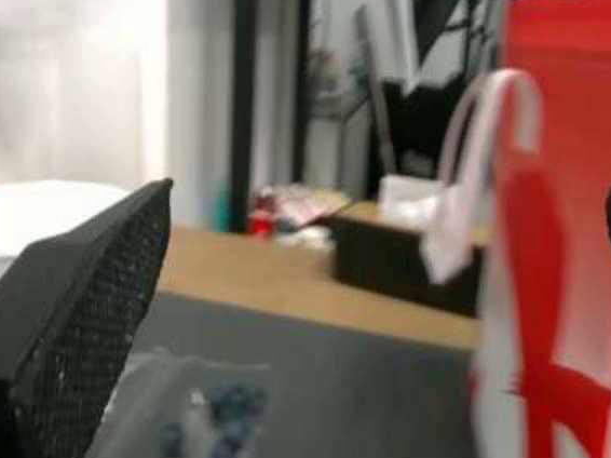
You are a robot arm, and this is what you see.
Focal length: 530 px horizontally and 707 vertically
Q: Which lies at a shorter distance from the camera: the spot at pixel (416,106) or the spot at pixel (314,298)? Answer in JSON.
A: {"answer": "spot at pixel (314,298)"}
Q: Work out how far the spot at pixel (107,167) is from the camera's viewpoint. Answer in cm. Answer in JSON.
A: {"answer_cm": 88.9}
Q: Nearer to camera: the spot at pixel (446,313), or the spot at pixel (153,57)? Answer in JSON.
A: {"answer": "spot at pixel (446,313)"}
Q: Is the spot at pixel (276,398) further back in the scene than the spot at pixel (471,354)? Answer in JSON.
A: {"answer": false}
